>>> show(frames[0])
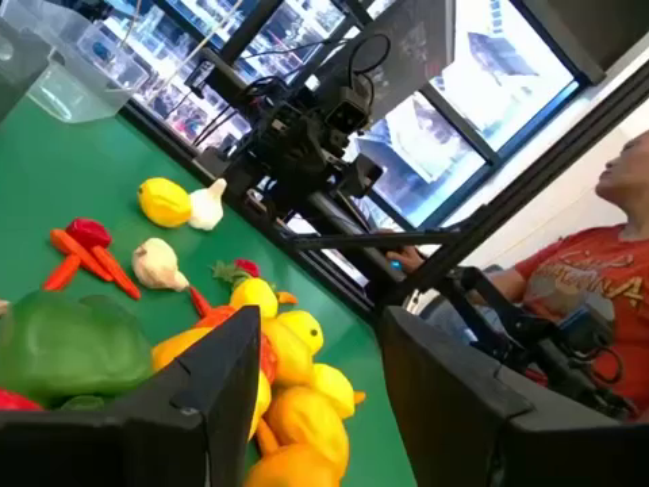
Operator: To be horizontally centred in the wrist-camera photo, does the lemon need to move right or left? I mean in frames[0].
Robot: right
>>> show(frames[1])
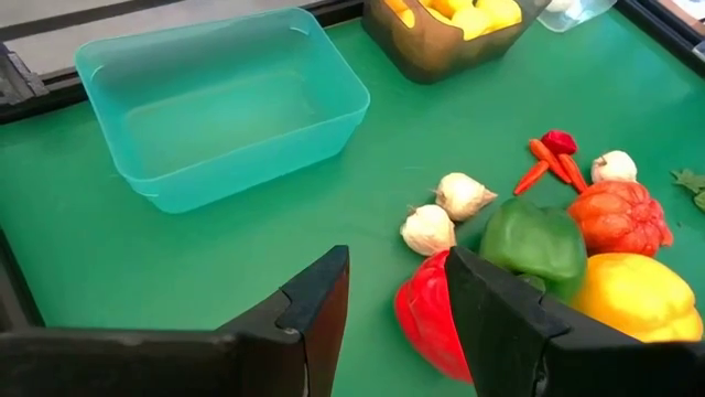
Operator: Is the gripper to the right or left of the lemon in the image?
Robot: left
